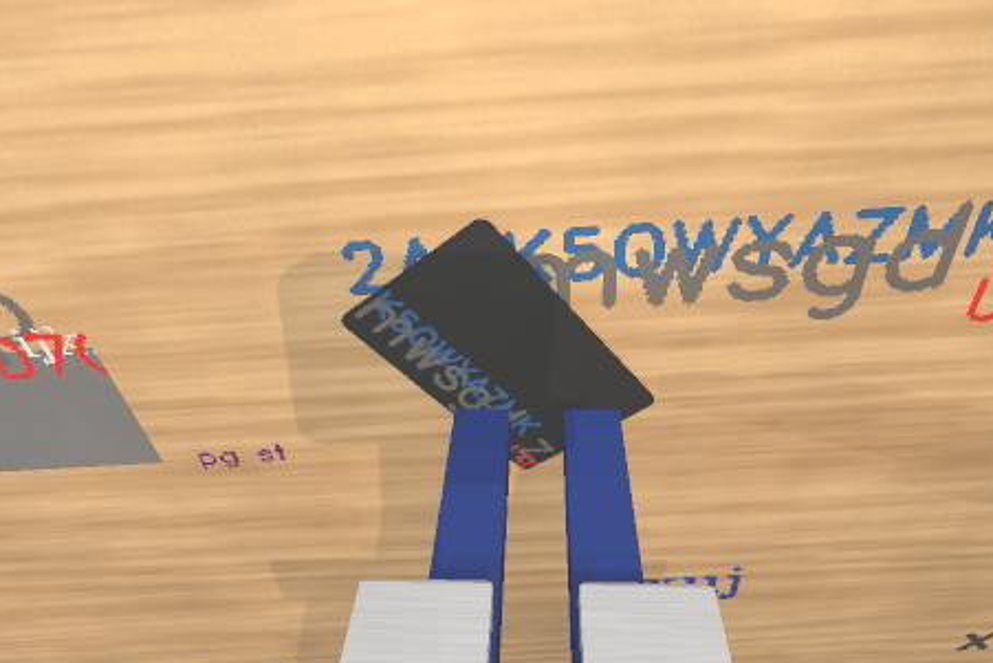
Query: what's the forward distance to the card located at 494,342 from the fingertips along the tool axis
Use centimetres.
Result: The gripper's remaining advance to be level with the card located at 494,342 is 3.0 cm.
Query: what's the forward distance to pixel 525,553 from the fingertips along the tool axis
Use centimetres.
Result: The gripper's remaining advance to be level with pixel 525,553 is 2.9 cm.
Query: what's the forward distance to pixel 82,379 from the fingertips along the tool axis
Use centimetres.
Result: The gripper's remaining advance to be level with pixel 82,379 is 2.6 cm.
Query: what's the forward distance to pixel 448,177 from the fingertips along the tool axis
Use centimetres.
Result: The gripper's remaining advance to be level with pixel 448,177 is 3.2 cm.
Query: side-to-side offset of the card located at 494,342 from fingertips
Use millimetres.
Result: The left-right offset of the card located at 494,342 with respect to the end effector is 13 mm left.
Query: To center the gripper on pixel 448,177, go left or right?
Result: In this image, pixel 448,177 sits on the gripper's left.
